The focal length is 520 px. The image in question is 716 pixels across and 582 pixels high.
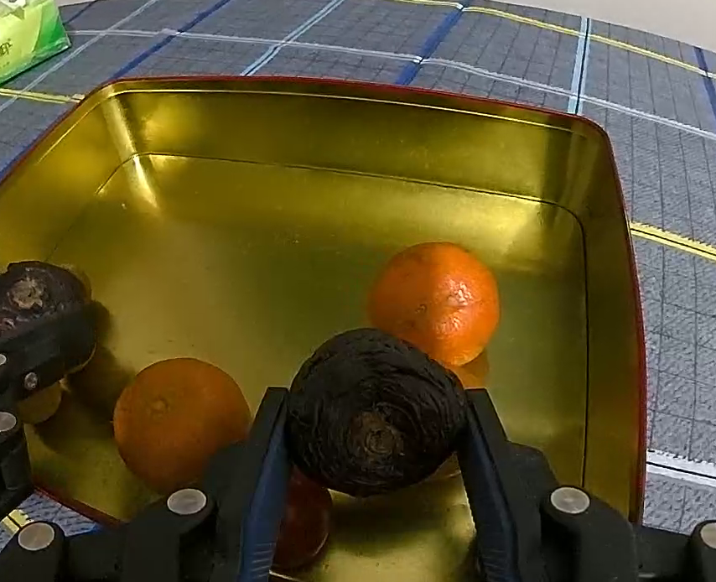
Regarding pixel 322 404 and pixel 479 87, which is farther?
pixel 479 87

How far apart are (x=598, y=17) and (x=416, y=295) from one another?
1.587 ft

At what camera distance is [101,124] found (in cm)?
22.7

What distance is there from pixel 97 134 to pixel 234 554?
22.6 centimetres

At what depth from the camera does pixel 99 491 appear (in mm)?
147

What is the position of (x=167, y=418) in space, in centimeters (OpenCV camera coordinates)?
(-5.2, 3.5, 13.1)

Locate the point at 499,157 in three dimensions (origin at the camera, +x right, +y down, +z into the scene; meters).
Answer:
(0.059, -0.056, 0.205)

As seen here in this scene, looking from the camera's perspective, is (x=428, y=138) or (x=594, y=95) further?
(x=594, y=95)

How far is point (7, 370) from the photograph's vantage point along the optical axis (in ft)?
0.34

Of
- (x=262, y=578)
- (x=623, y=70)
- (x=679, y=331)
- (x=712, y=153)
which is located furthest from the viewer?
(x=623, y=70)

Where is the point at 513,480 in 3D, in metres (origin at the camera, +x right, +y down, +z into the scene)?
(0.027, 0.033, 0.083)

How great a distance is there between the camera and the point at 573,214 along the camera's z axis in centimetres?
20.5

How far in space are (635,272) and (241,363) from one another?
0.431ft

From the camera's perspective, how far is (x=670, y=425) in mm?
151

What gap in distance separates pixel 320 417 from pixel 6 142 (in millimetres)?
335

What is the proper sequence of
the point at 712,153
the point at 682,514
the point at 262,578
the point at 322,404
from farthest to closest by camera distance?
the point at 712,153 → the point at 682,514 → the point at 322,404 → the point at 262,578

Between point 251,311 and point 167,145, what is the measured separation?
114mm

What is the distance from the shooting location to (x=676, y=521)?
0.13m

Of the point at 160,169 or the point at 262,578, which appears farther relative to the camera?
the point at 160,169

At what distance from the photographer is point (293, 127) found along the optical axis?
221 millimetres

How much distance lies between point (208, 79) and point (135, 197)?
0.07m

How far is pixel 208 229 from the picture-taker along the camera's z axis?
21.9 centimetres

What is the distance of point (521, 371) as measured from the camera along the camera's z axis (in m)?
0.17
